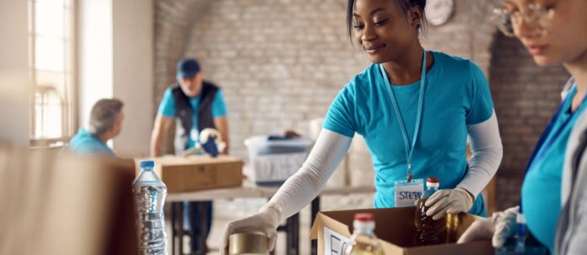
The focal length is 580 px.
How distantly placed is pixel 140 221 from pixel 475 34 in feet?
14.7

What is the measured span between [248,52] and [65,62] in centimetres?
188

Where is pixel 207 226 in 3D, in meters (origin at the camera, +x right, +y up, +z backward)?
(-0.60, -0.69, -4.02)

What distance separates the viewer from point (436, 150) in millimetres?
1475

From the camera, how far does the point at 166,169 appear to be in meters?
2.96

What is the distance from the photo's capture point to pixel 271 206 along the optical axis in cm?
127

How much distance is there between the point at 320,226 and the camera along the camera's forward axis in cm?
121

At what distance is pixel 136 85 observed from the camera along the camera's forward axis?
5.07 m

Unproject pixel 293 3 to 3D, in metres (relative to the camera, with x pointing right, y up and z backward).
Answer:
(0.00, 1.21, -5.68)

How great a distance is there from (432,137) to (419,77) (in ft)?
0.53

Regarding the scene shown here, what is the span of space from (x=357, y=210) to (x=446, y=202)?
7.5 inches

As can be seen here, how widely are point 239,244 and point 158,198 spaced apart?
58 cm

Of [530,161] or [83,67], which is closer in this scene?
[530,161]

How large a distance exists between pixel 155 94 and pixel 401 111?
4304 mm

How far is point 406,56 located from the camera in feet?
4.86

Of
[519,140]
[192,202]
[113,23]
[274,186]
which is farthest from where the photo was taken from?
[519,140]

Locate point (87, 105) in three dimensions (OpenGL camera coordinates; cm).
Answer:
(-167, 17, -467)

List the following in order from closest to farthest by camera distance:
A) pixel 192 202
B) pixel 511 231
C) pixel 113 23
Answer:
pixel 511 231
pixel 192 202
pixel 113 23

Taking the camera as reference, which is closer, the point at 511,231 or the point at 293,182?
the point at 511,231

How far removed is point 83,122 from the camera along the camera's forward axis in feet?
15.2

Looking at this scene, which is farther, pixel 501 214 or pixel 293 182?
pixel 293 182

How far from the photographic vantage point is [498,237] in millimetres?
926

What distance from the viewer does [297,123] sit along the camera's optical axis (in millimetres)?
5766
